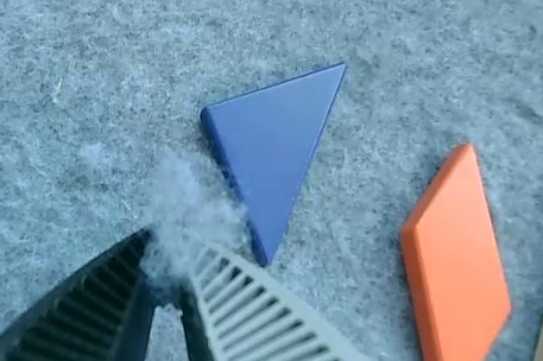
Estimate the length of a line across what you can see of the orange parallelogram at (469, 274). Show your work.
Real size ≈ 2.6 cm
Edge pixels: (410, 287), (502, 268)
Apparent size = √((502 - 410)² + (287 - 268)²) = 94 px
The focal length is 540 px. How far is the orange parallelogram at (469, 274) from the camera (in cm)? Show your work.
Distance from the camera = focal length · real size / apparent size = 540 · 2.6 / 94 = 14.9 cm
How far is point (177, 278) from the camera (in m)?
0.110
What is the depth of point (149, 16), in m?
0.158
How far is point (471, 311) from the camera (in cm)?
14.3
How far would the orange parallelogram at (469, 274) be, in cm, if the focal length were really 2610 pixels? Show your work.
Distance from the camera = focal length · real size / apparent size = 2610 · 2.6 / 94 = 72.2 cm
